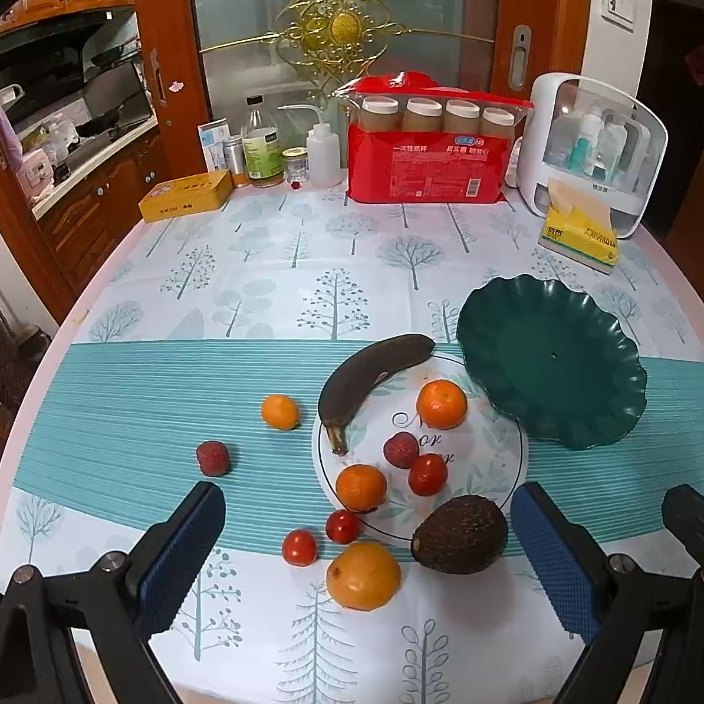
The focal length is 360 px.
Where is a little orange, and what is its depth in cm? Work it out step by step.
Pixel: (440, 404)
Edge pixels: (416, 404), (467, 404)
Span in pixels = 467 - 416 = 51 px
Real span ≈ 4.6 cm
Depth = focal length · real span / span in pixels = 360 · 4.6 / 51 = 32.5 cm
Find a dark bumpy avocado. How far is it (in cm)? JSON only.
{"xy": [463, 538], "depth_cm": 22.5}
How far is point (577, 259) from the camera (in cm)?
49.7
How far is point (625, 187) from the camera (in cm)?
46.5
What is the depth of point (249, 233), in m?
0.53
